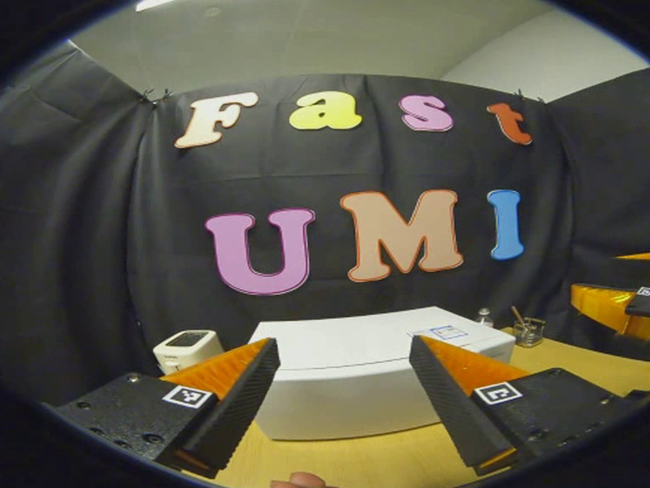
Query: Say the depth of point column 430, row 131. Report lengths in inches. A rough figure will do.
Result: 24 inches
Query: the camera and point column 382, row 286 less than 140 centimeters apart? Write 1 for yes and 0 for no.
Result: 1
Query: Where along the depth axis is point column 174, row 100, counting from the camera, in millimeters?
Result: 611 millimeters
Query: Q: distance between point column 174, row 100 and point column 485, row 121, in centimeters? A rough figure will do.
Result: 94 centimeters
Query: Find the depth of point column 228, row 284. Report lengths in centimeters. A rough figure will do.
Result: 61 centimeters
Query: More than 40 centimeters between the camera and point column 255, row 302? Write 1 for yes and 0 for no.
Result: 1
